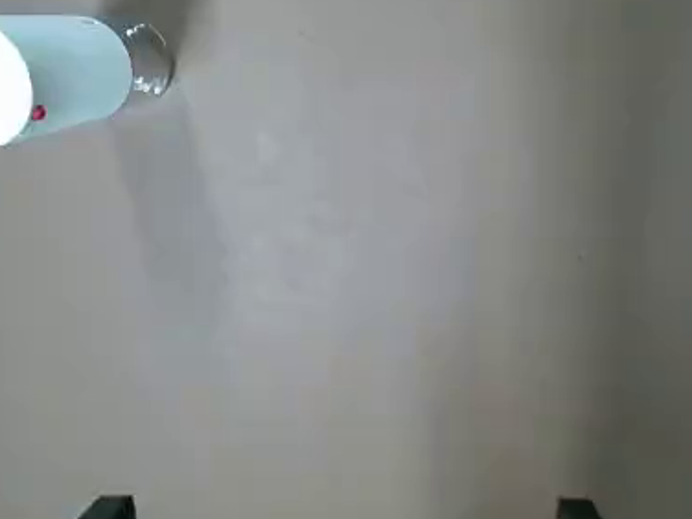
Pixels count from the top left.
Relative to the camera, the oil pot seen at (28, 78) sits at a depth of 33.6 cm.
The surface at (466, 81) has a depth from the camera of 47.9 cm.
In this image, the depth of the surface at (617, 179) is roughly 48.5 cm.
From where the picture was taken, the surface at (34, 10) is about 50.5 cm away.
